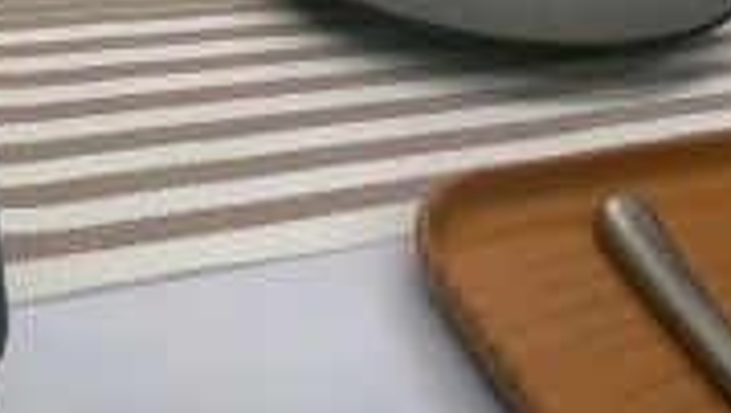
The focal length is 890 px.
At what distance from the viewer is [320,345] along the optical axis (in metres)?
0.204

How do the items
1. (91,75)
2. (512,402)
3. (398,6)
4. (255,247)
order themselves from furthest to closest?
(398,6)
(91,75)
(255,247)
(512,402)

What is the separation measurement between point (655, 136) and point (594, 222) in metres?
0.068

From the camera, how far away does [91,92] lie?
11.22 inches

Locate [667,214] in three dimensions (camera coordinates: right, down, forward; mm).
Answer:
(86, 2, 259)

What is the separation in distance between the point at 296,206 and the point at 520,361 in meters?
0.077

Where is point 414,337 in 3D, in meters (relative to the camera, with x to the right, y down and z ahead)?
(0.011, 0.030, 0.210)

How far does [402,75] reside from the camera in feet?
1.043

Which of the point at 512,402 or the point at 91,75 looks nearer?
the point at 512,402

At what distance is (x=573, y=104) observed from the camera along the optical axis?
0.314 metres

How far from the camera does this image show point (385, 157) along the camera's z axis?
0.893 ft

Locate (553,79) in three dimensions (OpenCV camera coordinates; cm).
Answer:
(6.9, -4.7, 32.9)

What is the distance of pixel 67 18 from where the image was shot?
327 millimetres

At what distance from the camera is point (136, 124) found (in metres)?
0.271

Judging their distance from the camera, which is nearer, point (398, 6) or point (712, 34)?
point (398, 6)

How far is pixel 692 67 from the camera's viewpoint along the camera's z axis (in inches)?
13.81

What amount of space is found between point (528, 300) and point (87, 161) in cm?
12.8

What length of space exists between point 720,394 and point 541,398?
0.159 feet

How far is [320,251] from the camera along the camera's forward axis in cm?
23.1

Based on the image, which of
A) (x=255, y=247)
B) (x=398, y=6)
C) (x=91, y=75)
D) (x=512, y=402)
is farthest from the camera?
(x=398, y=6)

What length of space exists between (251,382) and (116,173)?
0.086 metres

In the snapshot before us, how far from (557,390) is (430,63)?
0.162 metres
